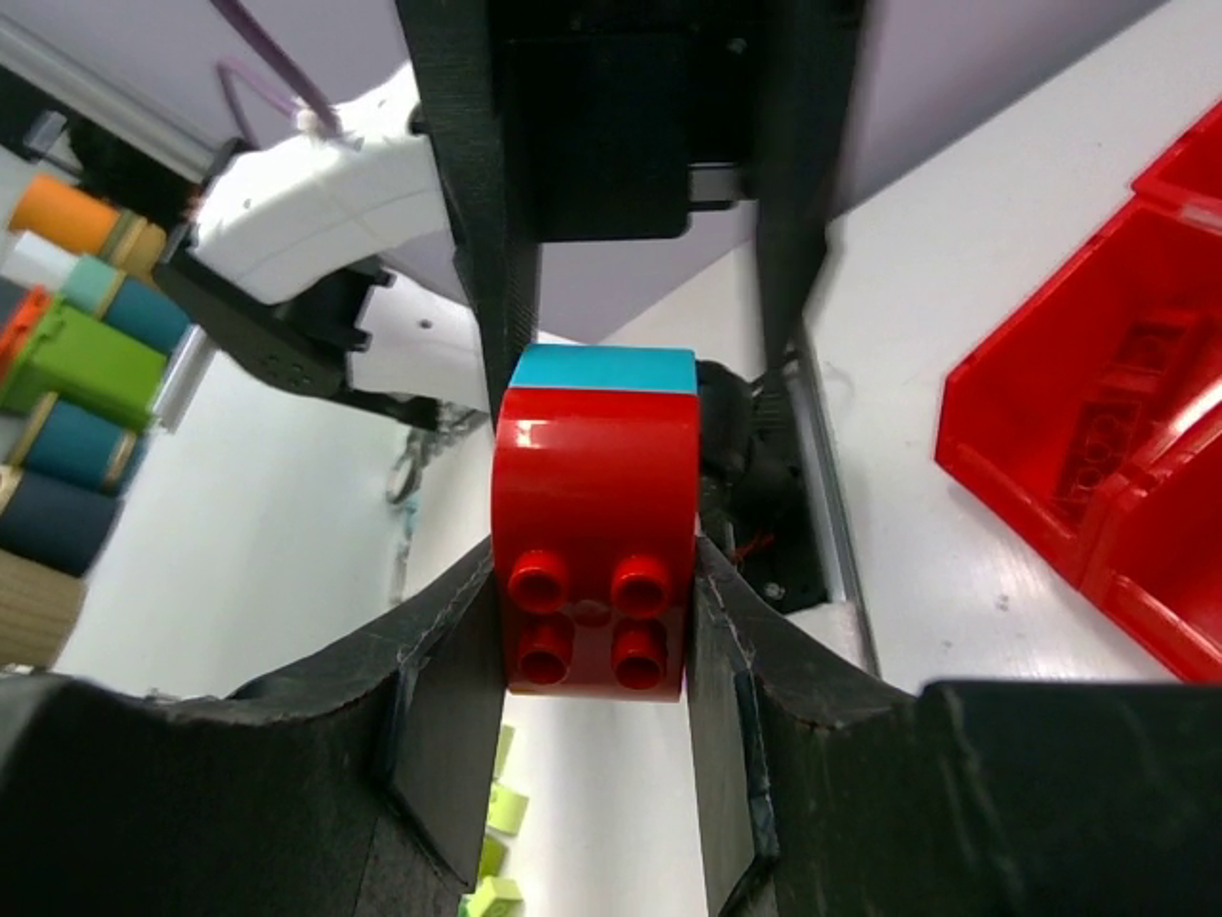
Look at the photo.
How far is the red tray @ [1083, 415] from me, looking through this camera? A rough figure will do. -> Around 43 centimetres.
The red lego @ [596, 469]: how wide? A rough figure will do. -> It's about 3 centimetres across.
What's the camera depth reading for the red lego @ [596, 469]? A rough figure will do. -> Roughly 12 centimetres from the viewpoint.
